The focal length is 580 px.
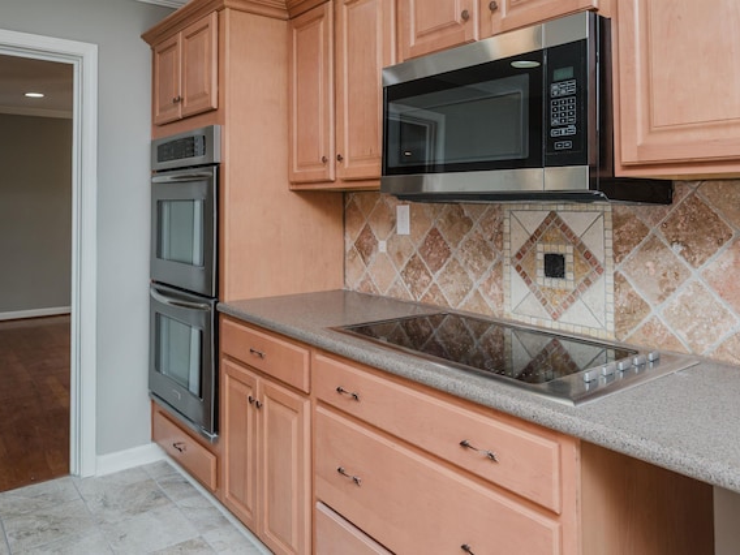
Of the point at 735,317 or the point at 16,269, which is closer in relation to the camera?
the point at 735,317

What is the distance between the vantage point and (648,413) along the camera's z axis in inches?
42.2

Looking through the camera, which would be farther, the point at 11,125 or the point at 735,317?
the point at 11,125

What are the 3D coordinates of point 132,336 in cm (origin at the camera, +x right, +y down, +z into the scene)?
(-116, 29, 284)

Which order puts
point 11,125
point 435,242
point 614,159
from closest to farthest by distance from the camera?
point 614,159 < point 435,242 < point 11,125

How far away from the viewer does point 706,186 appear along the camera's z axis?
143 centimetres

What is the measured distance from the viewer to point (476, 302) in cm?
205

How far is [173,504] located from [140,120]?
1.79m

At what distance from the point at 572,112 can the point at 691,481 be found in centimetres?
90

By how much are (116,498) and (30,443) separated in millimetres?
960

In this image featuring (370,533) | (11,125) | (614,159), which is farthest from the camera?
(11,125)

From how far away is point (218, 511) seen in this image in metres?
2.44

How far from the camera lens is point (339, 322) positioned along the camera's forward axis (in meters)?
1.92

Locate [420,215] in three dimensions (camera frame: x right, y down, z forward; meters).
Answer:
(0.20, -0.24, 2.26)

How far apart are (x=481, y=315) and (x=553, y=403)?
0.91 meters

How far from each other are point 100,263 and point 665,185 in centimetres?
239

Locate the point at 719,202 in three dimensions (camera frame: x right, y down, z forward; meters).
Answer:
(0.85, -0.18, 1.40)

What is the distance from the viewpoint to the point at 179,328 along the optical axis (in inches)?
102

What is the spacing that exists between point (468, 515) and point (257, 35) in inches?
76.8

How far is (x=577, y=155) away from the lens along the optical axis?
1.31 meters

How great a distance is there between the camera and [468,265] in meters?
2.07

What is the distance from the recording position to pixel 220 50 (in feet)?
7.53

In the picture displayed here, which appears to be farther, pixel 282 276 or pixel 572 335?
pixel 282 276
